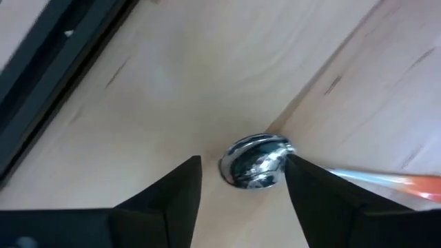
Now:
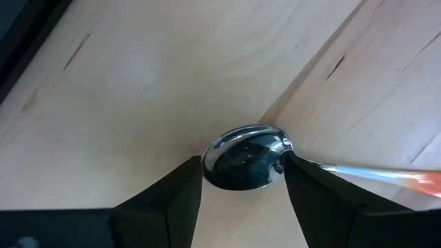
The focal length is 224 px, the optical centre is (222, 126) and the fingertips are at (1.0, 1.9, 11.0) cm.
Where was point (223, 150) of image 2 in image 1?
[236, 156]
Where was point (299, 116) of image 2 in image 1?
[302, 126]
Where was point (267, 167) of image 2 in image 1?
[272, 170]
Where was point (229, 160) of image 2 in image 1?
[241, 164]
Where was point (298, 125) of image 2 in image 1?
[301, 133]
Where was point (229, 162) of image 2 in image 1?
[241, 167]
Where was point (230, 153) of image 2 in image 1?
[242, 158]
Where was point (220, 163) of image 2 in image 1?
[235, 167]
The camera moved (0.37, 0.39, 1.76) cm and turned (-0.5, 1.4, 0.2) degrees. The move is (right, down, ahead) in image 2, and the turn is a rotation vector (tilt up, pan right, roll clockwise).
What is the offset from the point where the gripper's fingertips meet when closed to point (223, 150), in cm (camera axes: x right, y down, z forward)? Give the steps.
Match in image 1: (236, 156)
Lens distortion: small
With the camera's turn undone = (236, 156) rotated by (0.5, -1.4, -0.2) degrees = (231, 154)
Disparity in x = 231 − 223 = 8 px, too small to triangulate
Depth ≈ 10.1 cm
Right of the camera = (x − centre x) × depth ÷ focal length = (223 − 222) × 10.1 ÷ 224 = 0.0 cm
Down from the camera = (y − centre y) × depth ÷ focal length = (150 − 126) × 10.1 ÷ 224 = 1.1 cm
From the fingertips = (right, down, depth) − fingertips = (0.0, 1.1, 10.1) − (1.0, 1.9, 11.0) = (-1.0, -0.8, -0.9) cm
Between the fingers? maybe
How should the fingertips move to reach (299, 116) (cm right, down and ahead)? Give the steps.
Match in image 1: (302, 126)
Lens distortion: small
With the camera's turn undone = (302, 126) rotated by (0.5, -1.4, -0.2) degrees = (296, 124)
Disparity in y = 124 − 116 = 8 px, too small to triangulate
Depth ≈ 11.0 cm
Right of the camera = (x − centre x) × depth ÷ focal length = (299 − 222) × 11.0 ÷ 224 = 3.8 cm
Down from the camera = (y − centre y) × depth ÷ focal length = (116 − 126) × 11.0 ÷ 224 = -0.5 cm
From the fingertips = (right, down, depth) − fingertips = (3.8, -0.5, 11.0) − (1.0, 1.9, 11.0) = (2.8, -2.4, 0.0) cm
Between the fingers? no
